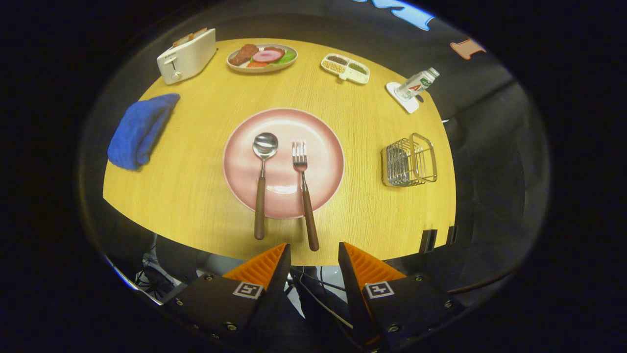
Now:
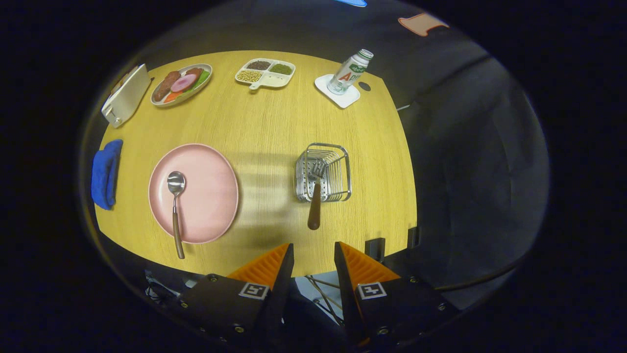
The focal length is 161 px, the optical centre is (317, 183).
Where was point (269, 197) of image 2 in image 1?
[360, 177]
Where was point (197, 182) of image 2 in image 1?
[293, 148]
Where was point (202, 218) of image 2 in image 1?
[297, 186]
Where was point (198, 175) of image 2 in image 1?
[296, 141]
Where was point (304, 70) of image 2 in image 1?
[376, 74]
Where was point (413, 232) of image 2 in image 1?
[452, 230]
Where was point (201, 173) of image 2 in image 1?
[300, 139]
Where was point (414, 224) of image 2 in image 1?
[453, 223]
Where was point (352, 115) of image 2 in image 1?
[415, 120]
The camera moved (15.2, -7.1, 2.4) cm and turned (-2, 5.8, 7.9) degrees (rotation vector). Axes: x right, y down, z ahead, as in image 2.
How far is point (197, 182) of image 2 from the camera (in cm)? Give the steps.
Same point in image 1: (293, 148)
Lens distortion: too large to triangulate
Depth ≈ 25.2 cm
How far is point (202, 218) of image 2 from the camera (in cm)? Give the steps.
Same point in image 1: (297, 186)
Lens distortion: too large to triangulate
Depth ≈ 24.3 cm
